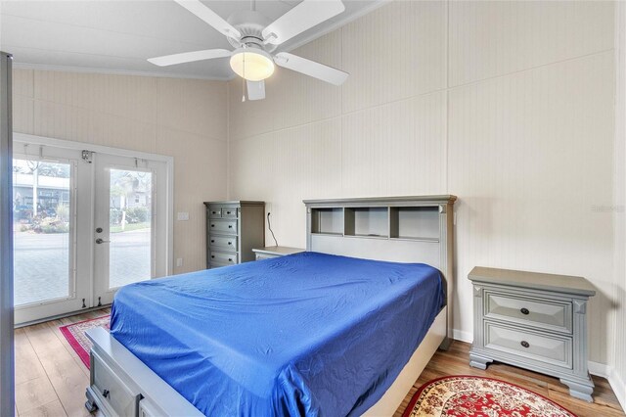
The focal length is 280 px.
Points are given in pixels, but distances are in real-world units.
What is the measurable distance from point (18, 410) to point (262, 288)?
167cm

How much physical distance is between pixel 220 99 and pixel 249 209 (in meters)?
2.17

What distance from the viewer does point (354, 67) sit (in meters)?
3.40

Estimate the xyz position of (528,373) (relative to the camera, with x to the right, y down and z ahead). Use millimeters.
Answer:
(1621, 1239, 2107)

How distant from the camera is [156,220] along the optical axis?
4066 millimetres

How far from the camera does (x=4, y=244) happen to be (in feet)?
3.63

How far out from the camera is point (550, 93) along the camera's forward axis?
7.55ft

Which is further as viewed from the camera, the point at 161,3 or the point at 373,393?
the point at 161,3

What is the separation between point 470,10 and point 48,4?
3610mm

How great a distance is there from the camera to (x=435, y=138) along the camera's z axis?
284cm

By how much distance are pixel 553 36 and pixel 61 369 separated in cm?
475

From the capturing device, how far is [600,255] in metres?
2.11

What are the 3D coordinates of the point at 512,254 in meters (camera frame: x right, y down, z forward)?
(1.74, 0.40, 2.45)

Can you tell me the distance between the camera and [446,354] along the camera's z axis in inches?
94.9

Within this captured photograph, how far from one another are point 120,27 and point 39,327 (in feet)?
10.5

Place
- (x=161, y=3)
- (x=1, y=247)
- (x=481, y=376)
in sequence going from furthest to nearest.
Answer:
(x=161, y=3) → (x=481, y=376) → (x=1, y=247)

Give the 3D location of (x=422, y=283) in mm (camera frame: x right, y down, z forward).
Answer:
(798, 547, 2051)

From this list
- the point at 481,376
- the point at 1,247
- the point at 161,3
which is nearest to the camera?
the point at 1,247

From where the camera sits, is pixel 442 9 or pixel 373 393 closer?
pixel 373 393

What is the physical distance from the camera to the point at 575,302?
1.88 metres

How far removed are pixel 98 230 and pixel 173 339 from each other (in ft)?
9.97

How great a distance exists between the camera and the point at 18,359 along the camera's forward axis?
91.1 inches
